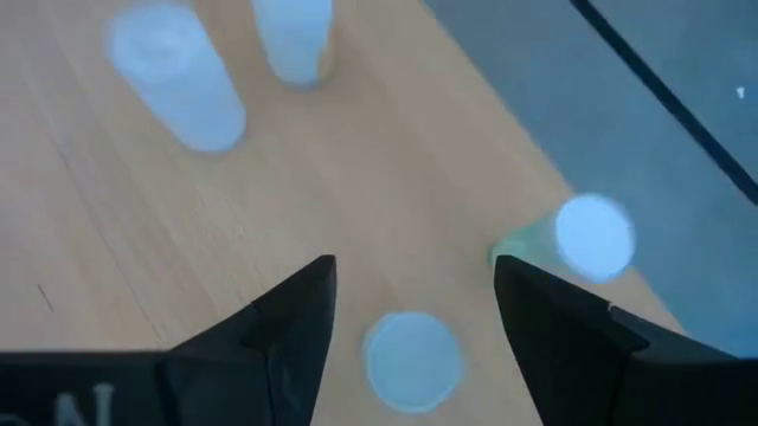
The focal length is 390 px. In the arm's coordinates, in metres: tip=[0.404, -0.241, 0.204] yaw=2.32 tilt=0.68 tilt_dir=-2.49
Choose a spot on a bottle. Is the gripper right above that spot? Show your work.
Bottle: pixel (412, 357)
Where the gripper would land: (391, 296)
Offset right in the image ≈ -0.001 m
Offset up in the image ≈ -0.023 m
Image right, in the arm's axes = (cos(yaw), sin(yaw)) = (cos(2.32), sin(2.32)) = (-0.681, 0.732)
Image up, in the arm's axes = (-sin(yaw), cos(yaw)) = (-0.732, -0.681)
Move = offset right · image right + offset up · image up = -0.001 · (-0.681, 0.732) + (-0.023) · (-0.732, -0.681) = (0.018, 0.015) m
Target = tip + move = (0.404, -0.241) + (0.018, 0.015) = (0.422, -0.226) m
Length of the move = √(0.018² + 0.015²) = 0.023 m
Lined up (within 0.02 m)? 0.023 ≥ 0.02, so no
